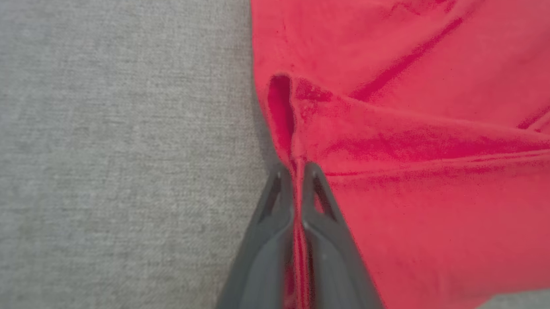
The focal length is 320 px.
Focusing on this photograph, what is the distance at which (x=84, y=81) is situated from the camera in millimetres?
127

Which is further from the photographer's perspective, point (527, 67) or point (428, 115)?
point (527, 67)

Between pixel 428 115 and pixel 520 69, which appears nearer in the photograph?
pixel 428 115

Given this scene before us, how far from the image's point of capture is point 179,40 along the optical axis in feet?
0.47

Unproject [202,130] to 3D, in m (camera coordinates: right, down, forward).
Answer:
(-0.027, -0.010, 0.124)

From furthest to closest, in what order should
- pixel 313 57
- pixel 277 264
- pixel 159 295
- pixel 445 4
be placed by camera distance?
pixel 445 4 → pixel 313 57 → pixel 159 295 → pixel 277 264

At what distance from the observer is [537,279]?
0.12 metres

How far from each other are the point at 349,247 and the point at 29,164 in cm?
10.6

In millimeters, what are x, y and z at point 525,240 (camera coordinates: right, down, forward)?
(99, 34, 117)

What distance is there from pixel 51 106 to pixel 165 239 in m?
0.07

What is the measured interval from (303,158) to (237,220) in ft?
0.10

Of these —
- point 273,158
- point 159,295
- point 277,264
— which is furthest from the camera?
point 273,158

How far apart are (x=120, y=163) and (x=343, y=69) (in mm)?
97

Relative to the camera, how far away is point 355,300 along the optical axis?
6.0cm

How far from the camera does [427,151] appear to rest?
12.8 cm

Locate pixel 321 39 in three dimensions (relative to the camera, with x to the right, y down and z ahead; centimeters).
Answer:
(2.2, -5.5, 14.9)

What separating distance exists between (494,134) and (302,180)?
0.309ft

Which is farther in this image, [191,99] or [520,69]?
[520,69]

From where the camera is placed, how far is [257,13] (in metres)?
0.15

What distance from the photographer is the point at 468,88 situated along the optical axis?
0.485 feet

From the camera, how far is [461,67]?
0.15 m

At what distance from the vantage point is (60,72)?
0.419 feet

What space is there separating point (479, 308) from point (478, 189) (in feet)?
0.15
